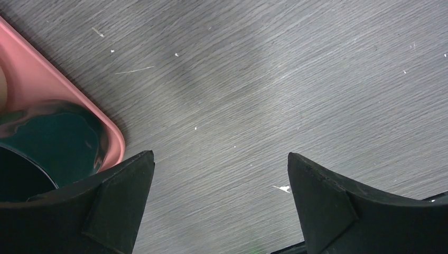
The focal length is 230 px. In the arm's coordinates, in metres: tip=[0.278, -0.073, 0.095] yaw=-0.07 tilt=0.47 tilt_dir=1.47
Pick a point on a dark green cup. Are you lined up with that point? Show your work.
Dark green cup: at (48, 143)
Spot straight below the gripper: (220, 112)
Error right in the image ≈ -0.121 m
Error up in the image ≈ 0.003 m
Image right, in the arm's axes = (cos(yaw), sin(yaw)) = (cos(-0.07), sin(-0.07)) = (0.998, -0.070)
Image up, in the arm's axes = (-sin(yaw), cos(yaw)) = (0.070, 0.998)
Move = error right × image right + error up × image up = -0.121 × (0.998, -0.070) + 0.003 × (0.070, 0.998) = (-0.121, 0.011) m
Target = tip + move = (0.278, -0.073) + (-0.121, 0.011) = (0.157, -0.062) m
Distance to move = √((-0.121)² + 0.011²) = 0.121 m
Lined up (within 0.02 m)? 0.121 ≥ 0.02, so no
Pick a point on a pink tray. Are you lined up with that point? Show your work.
Pink tray: at (32, 79)
Spot straight below the gripper: (220, 112)
Error right in the image ≈ -0.172 m
Error up in the image ≈ 0.035 m
Image right, in the arm's axes = (cos(yaw), sin(yaw)) = (cos(-0.07), sin(-0.07)) = (0.998, -0.070)
Image up, in the arm's axes = (-sin(yaw), cos(yaw)) = (0.070, 0.998)
Move = error right × image right + error up × image up = -0.172 × (0.998, -0.070) + 0.035 × (0.070, 0.998) = (-0.169, 0.047) m
Target = tip + move = (0.278, -0.073) + (-0.169, 0.047) = (0.109, -0.026) m
Distance to move = √((-0.169)² + 0.047²) = 0.175 m
Lined up (within 0.02 m)? 0.175 ≥ 0.02, so no
